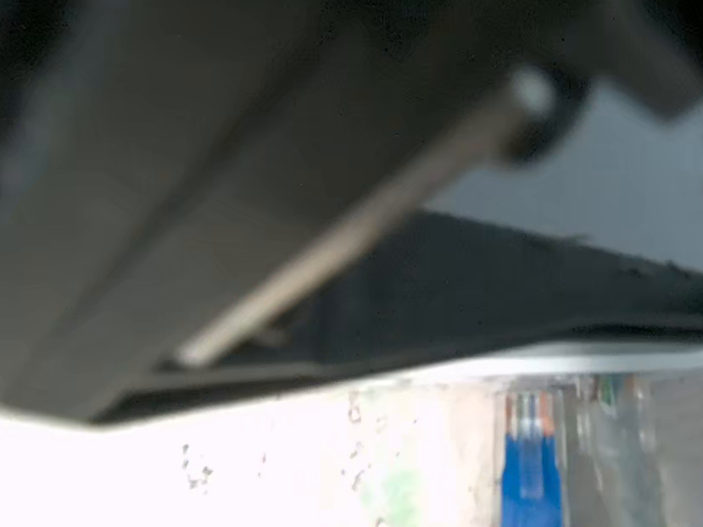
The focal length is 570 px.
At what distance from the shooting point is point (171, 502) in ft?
0.376

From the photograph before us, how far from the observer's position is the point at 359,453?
0.369ft

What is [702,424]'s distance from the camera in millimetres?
105

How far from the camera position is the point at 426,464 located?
4.34 inches

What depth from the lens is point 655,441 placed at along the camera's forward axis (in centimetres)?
10.6

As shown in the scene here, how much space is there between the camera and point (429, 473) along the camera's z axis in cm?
11.0

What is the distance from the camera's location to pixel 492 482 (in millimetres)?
108

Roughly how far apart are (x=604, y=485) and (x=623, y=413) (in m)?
0.014

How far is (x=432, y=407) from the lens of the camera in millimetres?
113

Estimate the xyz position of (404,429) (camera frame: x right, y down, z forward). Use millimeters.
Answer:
(11, 30, 112)

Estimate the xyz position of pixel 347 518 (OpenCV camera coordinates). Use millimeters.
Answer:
(1, 43, 110)

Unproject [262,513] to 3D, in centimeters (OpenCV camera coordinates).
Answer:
(-1.4, 4.1, 11.2)

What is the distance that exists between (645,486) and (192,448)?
0.279ft

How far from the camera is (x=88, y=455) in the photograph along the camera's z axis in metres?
0.118
